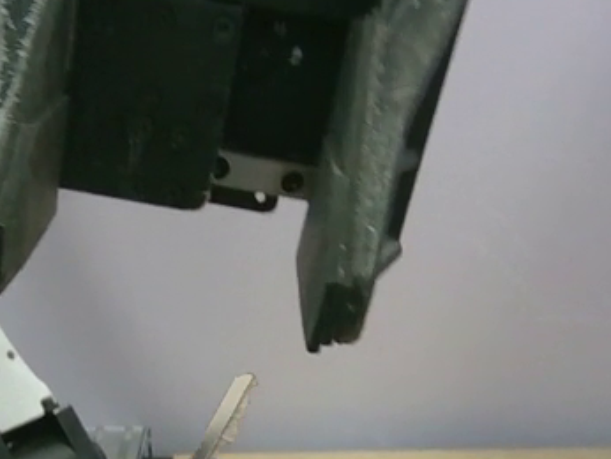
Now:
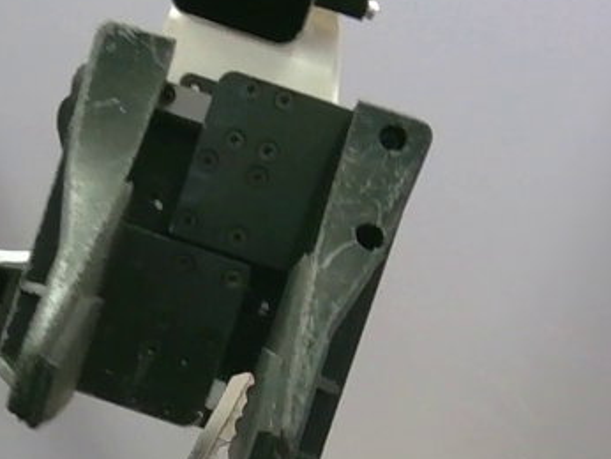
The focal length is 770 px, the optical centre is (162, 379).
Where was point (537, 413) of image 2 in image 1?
[533, 247]
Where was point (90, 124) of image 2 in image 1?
moved
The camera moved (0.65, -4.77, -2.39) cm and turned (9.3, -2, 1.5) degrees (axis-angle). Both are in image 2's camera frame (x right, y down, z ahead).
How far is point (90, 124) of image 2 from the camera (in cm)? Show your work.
Same point in image 1: it moved, so can't triangulate
Estimated depth: about 18.9 cm
